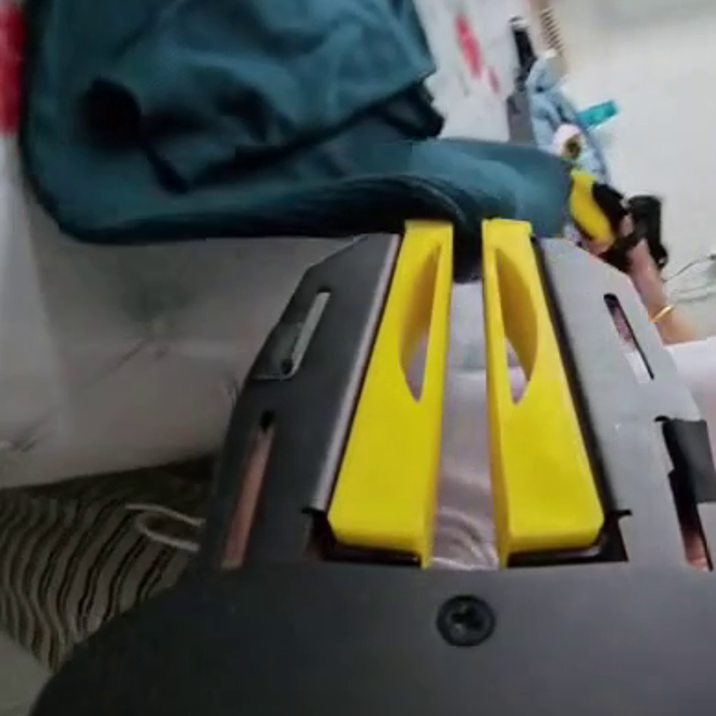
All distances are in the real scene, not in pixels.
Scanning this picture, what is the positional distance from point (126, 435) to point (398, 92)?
439 millimetres

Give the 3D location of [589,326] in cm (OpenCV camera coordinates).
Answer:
(4.1, -0.4, 8.6)

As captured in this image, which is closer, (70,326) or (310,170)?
(70,326)

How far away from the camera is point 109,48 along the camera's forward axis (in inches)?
10.25

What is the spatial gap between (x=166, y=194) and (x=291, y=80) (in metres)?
0.154

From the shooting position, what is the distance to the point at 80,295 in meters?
0.257

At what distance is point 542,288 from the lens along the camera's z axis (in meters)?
0.096

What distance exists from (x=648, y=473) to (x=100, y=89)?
12.43 inches

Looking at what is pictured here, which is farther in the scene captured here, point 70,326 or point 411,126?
point 411,126

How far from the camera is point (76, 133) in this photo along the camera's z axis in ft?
0.820

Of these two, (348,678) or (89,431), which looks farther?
(89,431)

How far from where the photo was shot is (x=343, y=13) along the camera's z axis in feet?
1.406

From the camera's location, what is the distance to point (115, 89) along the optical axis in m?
0.261

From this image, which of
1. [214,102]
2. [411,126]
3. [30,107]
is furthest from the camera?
[411,126]

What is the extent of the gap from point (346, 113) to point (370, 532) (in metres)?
0.441

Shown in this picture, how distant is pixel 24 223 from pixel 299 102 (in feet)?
0.762

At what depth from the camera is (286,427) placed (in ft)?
0.267

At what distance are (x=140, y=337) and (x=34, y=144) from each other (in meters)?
0.116

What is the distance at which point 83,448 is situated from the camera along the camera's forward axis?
0.876ft

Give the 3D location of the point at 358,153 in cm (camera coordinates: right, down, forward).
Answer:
(-0.5, -19.1, 47.0)

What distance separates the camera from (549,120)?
3.372ft

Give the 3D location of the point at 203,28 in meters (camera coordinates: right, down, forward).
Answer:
(-0.120, -0.217, 0.310)

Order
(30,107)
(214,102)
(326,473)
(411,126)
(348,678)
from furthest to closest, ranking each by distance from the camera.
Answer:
(411,126)
(214,102)
(30,107)
(326,473)
(348,678)
